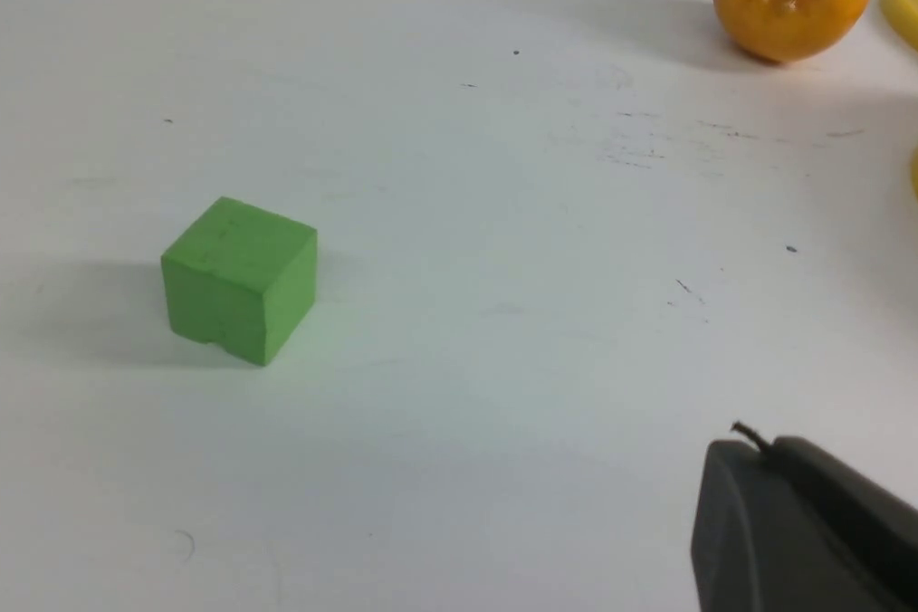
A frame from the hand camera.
> Can I get the width of the green block seen at (240, 260) (inches)? No need to be exact. Write numbers in words.
Two inches.
